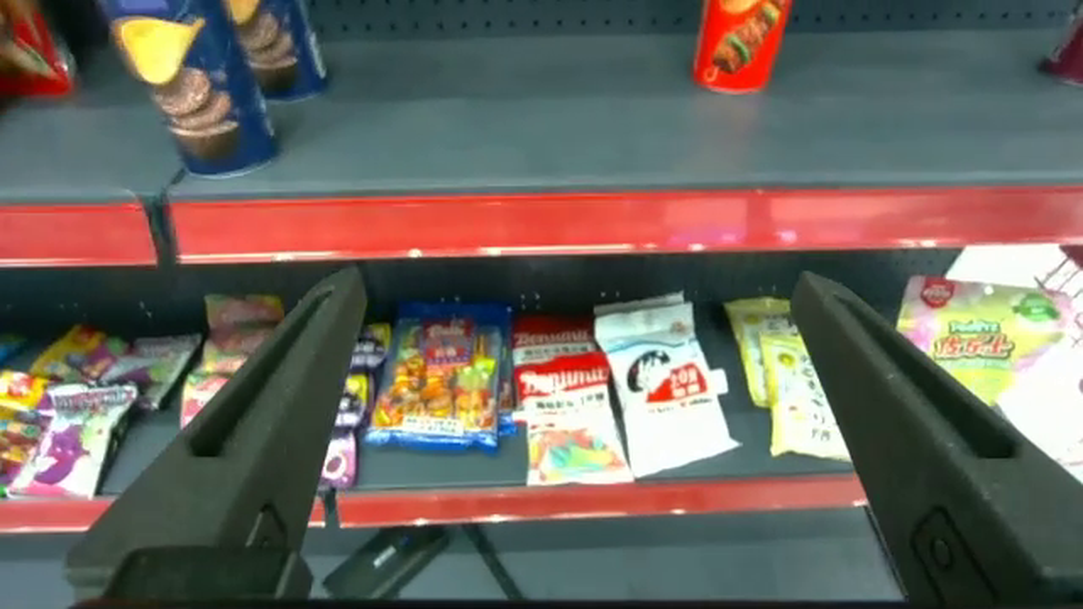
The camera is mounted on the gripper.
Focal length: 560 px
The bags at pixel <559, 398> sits 70.4 cm from the camera.
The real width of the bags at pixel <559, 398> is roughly 10.3 cm.
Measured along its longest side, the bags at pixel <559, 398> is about 16.1 cm.
